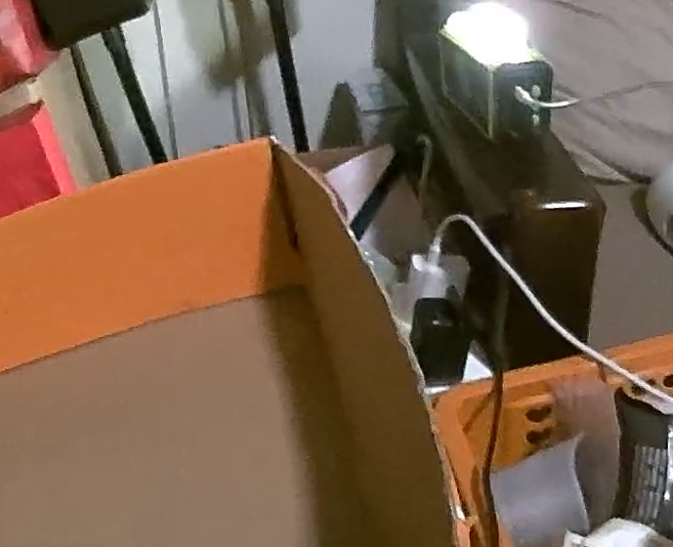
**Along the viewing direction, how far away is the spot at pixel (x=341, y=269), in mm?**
261 mm

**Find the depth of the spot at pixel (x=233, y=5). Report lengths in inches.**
41.4 in

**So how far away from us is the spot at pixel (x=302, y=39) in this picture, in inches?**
43.5 in

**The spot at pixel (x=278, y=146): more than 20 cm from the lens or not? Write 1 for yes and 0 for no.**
1

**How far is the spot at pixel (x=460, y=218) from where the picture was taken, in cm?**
50.5 cm

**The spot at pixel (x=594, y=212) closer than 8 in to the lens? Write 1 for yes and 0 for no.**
0

